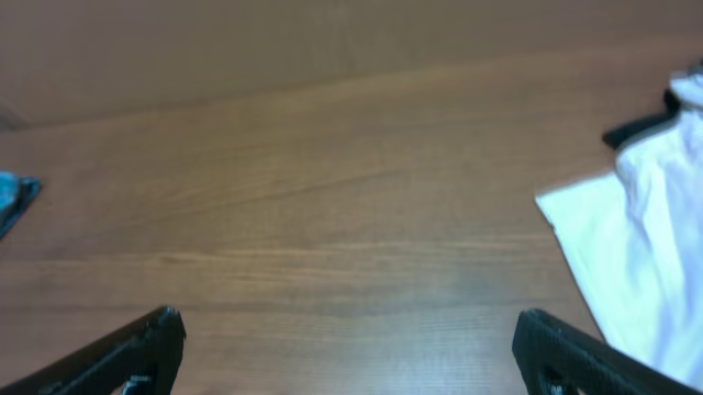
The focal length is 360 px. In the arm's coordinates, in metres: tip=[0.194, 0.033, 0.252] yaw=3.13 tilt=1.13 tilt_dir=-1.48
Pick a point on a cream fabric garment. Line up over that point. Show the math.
Cream fabric garment: pixel (626, 215)
Going straight down, the gripper lands: below the picture
Error right in the picture ~ 0.242 m
Error up in the picture ~ 0.189 m
Picture right, in the arm's axes = (cos(yaw), sin(yaw)) = (cos(3.13), sin(3.13)) = (-1.000, 0.012)
Picture up, in the arm's axes = (-sin(yaw), cos(yaw)) = (-0.012, -1.000)
Move = error right * picture right + error up * picture up = 0.242 * (-1.000, 0.012) + 0.189 * (-0.012, -1.000) = (-0.244, -0.186) m
Target = tip + move = (0.194, 0.033) + (-0.244, -0.186) = (-0.050, -0.153) m
Distance to move = sqrt((-0.244)**2 + (-0.186)**2) = 0.307 m
Lined up to begin with (within 0.02 m)? 0.307 >= 0.02, so no
